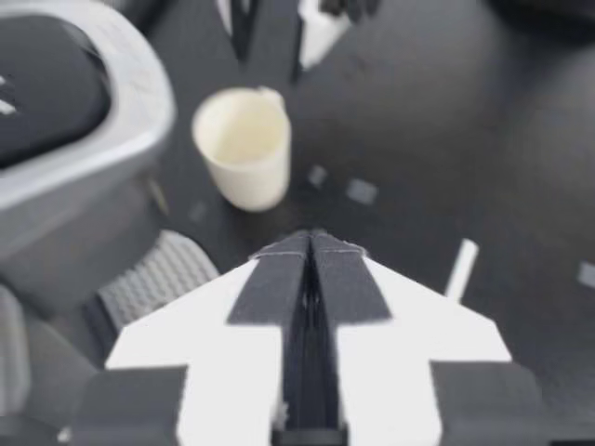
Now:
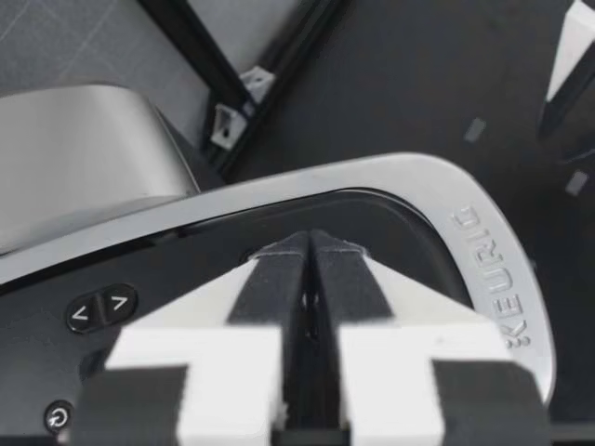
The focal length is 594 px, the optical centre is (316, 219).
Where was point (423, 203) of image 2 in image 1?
[81, 23]
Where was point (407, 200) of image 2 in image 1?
[69, 21]
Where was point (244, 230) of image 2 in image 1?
out of view
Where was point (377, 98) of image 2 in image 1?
hidden
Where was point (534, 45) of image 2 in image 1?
[275, 84]
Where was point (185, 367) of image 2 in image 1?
on the gripper
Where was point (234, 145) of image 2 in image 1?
hidden
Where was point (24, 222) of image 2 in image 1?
out of view
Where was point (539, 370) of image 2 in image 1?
[160, 107]
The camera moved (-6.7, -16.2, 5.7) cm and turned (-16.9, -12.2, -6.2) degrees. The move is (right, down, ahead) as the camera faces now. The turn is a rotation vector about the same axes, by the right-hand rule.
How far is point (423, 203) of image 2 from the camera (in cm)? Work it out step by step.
In image 1: (81, 23)
Lens distortion: small
Corrected for the turn = (81, 23) rotated by (16.9, 12.2, 6.2) degrees = (227, -201)
Shift in y = -201 − 203 = -404 px
Pixels from centre = -201 − 219 = -420 px
Depth = (focal length × move down − pixels from centre × move ahead) / shift = (594 × (-16.2) − (-420) × 5.7) / (-404) = (-9622.8 − (-2394)) / (-404) = -7228.8 / (-404) = 17.9 cm
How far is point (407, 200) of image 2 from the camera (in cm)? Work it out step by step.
In image 1: (69, 21)
Lens distortion: small
Corrected for the turn = (69, 21) rotated by (16.9, 12.2, 6.2) degrees = (215, -203)
Shift in y = -203 − 200 = -403 px
Pixels from centre = -203 − 219 = -422 px
Depth = (focal length × move down − pixels from centre × move ahead) / shift = (594 × (-16.2) − (-422) × 5.7) / (-403) = (-9622.8 − (-2405.4)) / (-403) = -7217.4 / (-403) = 17.9 cm
